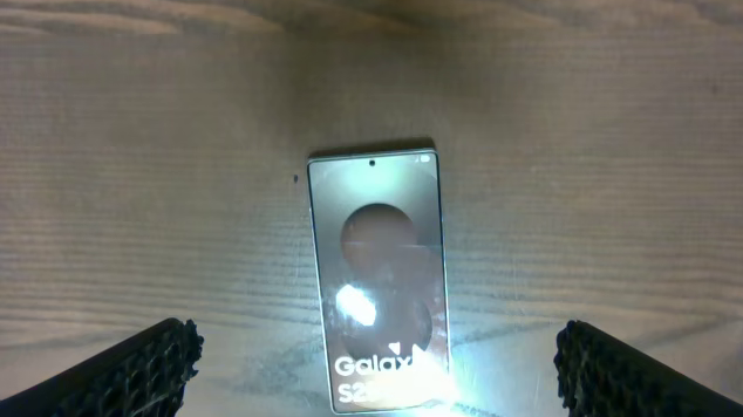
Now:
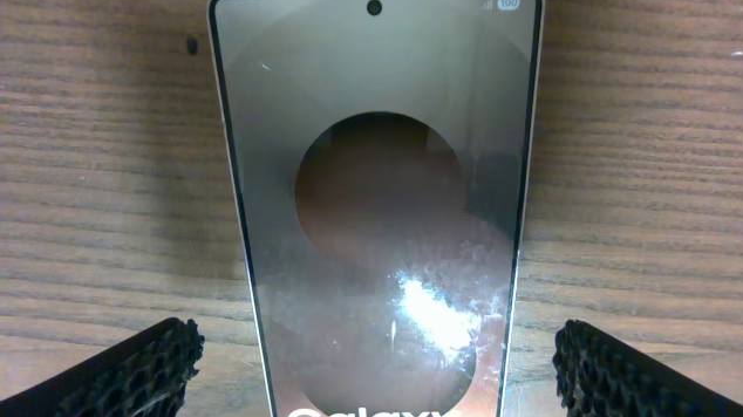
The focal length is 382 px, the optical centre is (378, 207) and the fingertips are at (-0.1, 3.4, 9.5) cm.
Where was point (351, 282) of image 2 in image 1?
[367, 283]
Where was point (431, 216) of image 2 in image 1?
[402, 248]
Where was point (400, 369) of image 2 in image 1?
[393, 331]
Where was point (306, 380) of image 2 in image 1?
[345, 339]
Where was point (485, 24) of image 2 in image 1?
[417, 167]
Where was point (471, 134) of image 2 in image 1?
[415, 210]
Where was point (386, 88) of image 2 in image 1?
[378, 194]
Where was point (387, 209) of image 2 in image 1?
[382, 246]
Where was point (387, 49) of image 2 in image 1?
[377, 179]
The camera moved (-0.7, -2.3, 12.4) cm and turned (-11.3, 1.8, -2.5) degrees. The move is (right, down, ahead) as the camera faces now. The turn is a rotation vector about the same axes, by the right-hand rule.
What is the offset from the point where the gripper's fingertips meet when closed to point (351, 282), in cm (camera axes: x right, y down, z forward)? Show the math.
Same point in image 1: (367, 283)
Lens distortion: small
Corrected for the turn = (367, 283) rotated by (11.3, -1.8, 2.5) degrees = (354, 206)
Parallax in y = 206 - 282 = -76 px
Pixels from centre = 206 - 207 = -1 px
Depth = (focal length × move down - pixels from centre × move ahead) / parallax = (382 × (-2.3) - (-1) × 12.4) / (-76) = (-878.6 - (-12.4)) / (-76) = -866.2 / (-76) = 11.4 cm
Right of the camera = (x - centre x) × depth / focal length = (351 - 378) × 11.4 / 382 = -0.8 cm
Down from the camera = (y - centre y) × depth / focal length = (282 - 207) × 11.4 / 382 = 2.2 cm
From the fingertips = (right, down, depth) - fingertips = (-0.8, 2.2, 11.4) - (-0.1, 3.4, 9.5) = (-0.7, -1.2, 1.9) cm
Between the fingers? no
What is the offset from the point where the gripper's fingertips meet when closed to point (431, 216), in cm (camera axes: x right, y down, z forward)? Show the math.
Same point in image 1: (402, 248)
Lens distortion: small
Corrected for the turn = (402, 248) rotated by (11.3, -1.8, 2.5) degrees = (390, 173)
Parallax in y = 173 - 216 = -43 px
Pixels from centre = 173 - 207 = -34 px
Depth = (focal length × move down - pixels from centre × move ahead) / parallax = (382 × (-2.3) - (-34) × 12.4) / (-43) = (-878.6 - (-421.6)) / (-43) = -457 / (-43) = 10.6 cm
Right of the camera = (x - centre x) × depth / focal length = (431 - 378) × 10.6 / 382 = 1.5 cm
Down from the camera = (y - centre y) × depth / focal length = (216 - 207) × 10.6 / 382 = 0.2 cm
From the fingertips = (right, down, depth) - fingertips = (1.5, 0.2, 10.6) - (-0.1, 3.4, 9.5) = (1.6, -3.2, 1.1) cm
Between the fingers? no
